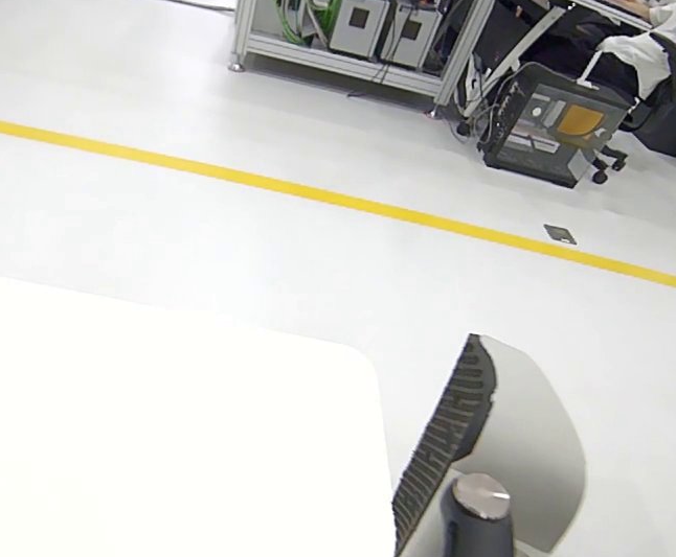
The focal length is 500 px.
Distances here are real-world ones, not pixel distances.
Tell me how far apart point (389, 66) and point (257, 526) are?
2896 mm

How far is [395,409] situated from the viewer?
1.318 meters

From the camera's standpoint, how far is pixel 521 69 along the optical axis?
264.9cm

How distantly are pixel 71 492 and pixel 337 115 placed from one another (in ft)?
8.457

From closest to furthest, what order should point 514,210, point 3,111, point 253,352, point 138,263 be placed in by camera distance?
point 253,352
point 138,263
point 3,111
point 514,210

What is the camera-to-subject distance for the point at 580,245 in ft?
7.705

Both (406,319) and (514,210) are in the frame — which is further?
(514,210)

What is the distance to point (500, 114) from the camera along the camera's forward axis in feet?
8.887

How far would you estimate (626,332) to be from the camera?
1936 millimetres

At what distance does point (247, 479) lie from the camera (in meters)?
0.322

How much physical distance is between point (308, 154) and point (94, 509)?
2109 mm

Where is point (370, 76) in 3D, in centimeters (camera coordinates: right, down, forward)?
(14.5, -102.6, 285.8)

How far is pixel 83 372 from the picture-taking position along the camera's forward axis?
1.135 feet

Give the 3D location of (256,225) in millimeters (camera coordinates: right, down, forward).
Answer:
(-289, -175, 1759)

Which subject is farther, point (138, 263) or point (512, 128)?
point (512, 128)

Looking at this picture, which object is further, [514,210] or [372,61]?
[372,61]

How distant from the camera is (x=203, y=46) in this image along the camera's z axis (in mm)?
2969

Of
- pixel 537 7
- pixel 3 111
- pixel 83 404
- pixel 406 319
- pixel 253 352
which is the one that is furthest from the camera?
pixel 537 7

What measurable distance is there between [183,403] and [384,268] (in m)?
1.464

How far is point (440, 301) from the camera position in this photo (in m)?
1.735

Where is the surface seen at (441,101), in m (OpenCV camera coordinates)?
(0.512, -0.906, 2.944)

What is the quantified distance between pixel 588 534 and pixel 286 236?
1206mm

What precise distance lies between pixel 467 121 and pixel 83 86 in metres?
1.901
